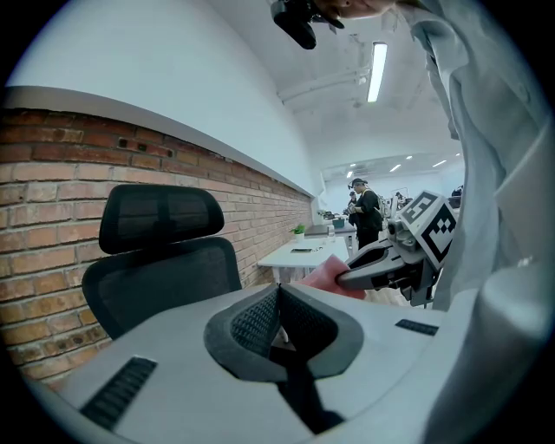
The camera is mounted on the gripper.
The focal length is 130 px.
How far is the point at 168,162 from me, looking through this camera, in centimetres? 42.1 cm.
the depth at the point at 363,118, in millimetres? 2136 mm.
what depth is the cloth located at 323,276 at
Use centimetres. 18.3 cm.
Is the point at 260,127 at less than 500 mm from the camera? No.
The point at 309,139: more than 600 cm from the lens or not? No.
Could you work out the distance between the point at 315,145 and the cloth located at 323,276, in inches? 125.2 in.
